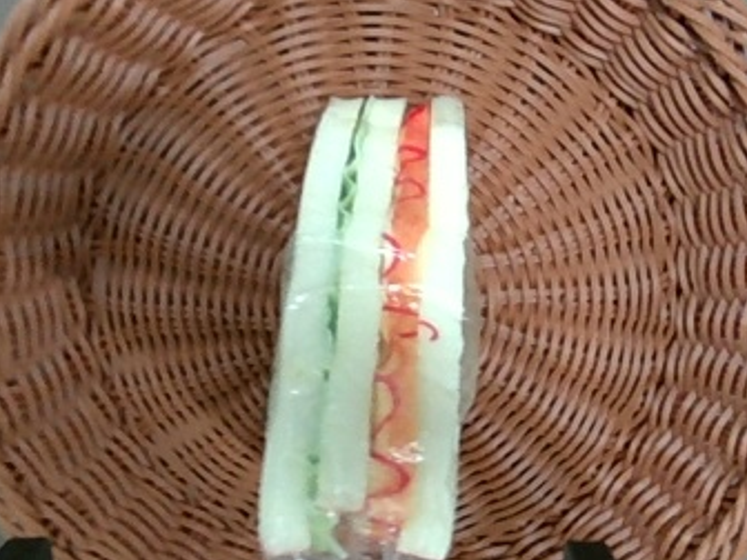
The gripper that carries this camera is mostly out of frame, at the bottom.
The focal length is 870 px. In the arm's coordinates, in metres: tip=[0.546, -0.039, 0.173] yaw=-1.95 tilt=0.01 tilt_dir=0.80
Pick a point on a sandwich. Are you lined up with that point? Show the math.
Sandwich: at (370, 356)
Spot straight below the gripper: (331, 454)
Offset right in the picture ≈ 0.010 m
Offset up in the picture ≈ 0.020 m
Picture right, in the arm's axes = (cos(yaw), sin(yaw)) = (cos(-1.95), sin(-1.95)) = (-0.370, -0.929)
Picture up, in the arm's axes = (-sin(yaw), cos(yaw)) = (0.929, -0.370)
Move = offset right · picture right + offset up · picture up = 0.010 · (-0.370, -0.929) + 0.020 · (0.929, -0.370) = (0.015, -0.017) m
Target = tip + move = (0.546, -0.039) + (0.015, -0.017) = (0.561, -0.056) m
Distance to move = √(0.015² + (-0.017)²) = 0.023 m
Lined up (within 0.02 m)? 0.023 ≥ 0.02, so no
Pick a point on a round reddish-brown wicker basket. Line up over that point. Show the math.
Round reddish-brown wicker basket: at (85, 178)
Spot straight below the gripper: (331, 454)
Offset right in the picture ≈ -0.093 m
Offset up in the picture ≈ 0.065 m
Picture right, in the arm's axes = (cos(yaw), sin(yaw)) = (cos(-1.95), sin(-1.95)) = (-0.370, -0.929)
Picture up, in the arm's axes = (-sin(yaw), cos(yaw)) = (0.929, -0.370)
Move = offset right · picture right + offset up · picture up = -0.093 · (-0.370, -0.929) + 0.065 · (0.929, -0.370) = (0.095, 0.062) m
Target = tip + move = (0.546, -0.039) + (0.095, 0.062) = (0.641, 0.023) m
Distance to move = √(0.095² + 0.062²) = 0.113 m
Lined up before the move (within 0.02 m)? 0.113 ≥ 0.02, so no
